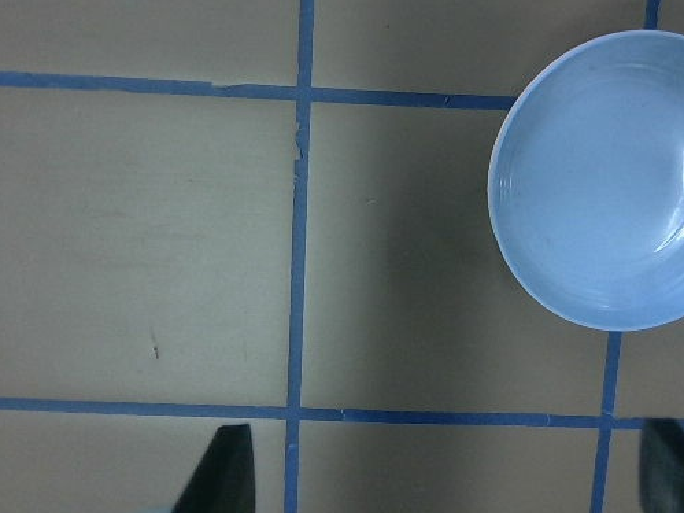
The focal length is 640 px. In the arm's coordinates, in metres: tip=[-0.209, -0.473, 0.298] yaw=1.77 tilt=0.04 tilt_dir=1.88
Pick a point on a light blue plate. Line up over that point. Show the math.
Light blue plate: at (631, 181)
Spot straight below the gripper: (396, 240)
Gap right in the picture: about 0.170 m
Gap up in the picture: about 0.041 m
Picture right, in the arm's axes = (cos(yaw), sin(yaw)) = (cos(1.77), sin(1.77)) = (-0.198, 0.980)
Picture up, in the arm's axes = (-sin(yaw), cos(yaw)) = (-0.980, -0.198)
Move = gap right * picture right + gap up * picture up = 0.170 * (-0.198, 0.980) + 0.041 * (-0.980, -0.198) = (-0.074, 0.158) m
New position = tip + move = (-0.209, -0.473) + (-0.074, 0.158) = (-0.283, -0.315) m
Distance to move = sqrt((-0.074)^2 + 0.158^2) = 0.174 m
Lined up before the move (within 0.02 m)? 0.174 >= 0.02, so no
